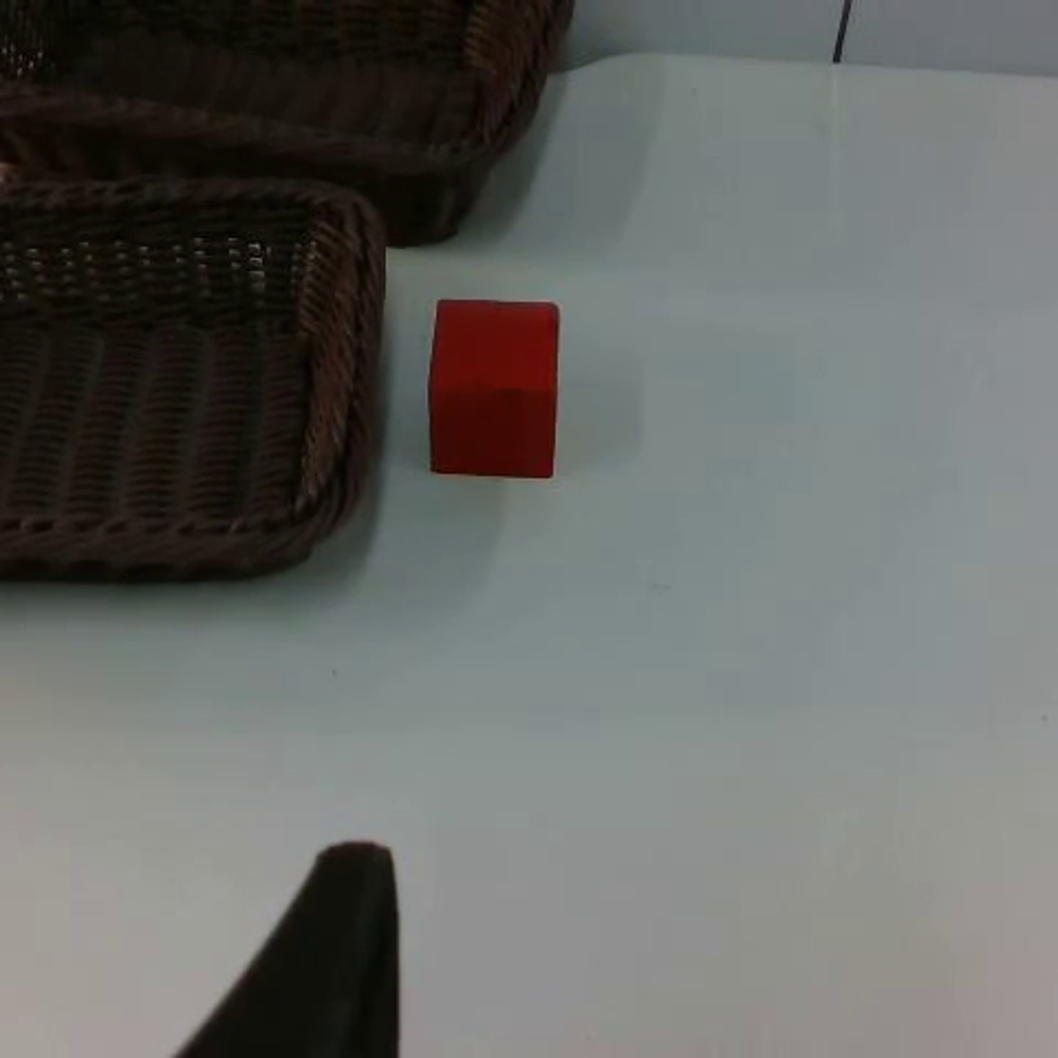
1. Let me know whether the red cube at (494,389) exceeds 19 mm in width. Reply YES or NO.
YES.
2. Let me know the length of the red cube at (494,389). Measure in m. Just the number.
0.066
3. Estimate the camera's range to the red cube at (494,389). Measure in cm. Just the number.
48.8
